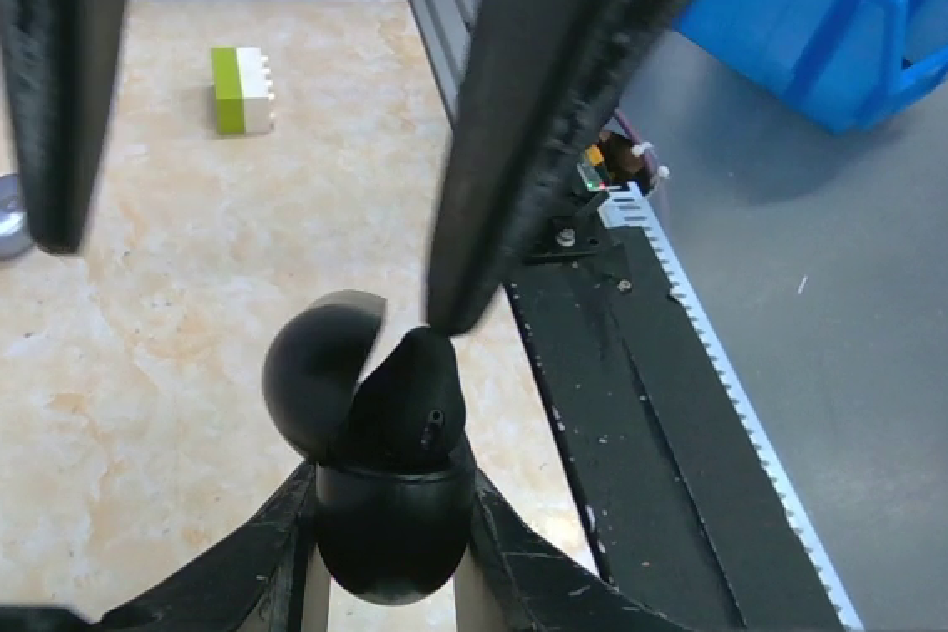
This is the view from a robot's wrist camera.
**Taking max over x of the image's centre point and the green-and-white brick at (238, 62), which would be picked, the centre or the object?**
the centre

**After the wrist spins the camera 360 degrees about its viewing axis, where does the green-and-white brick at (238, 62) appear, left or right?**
left

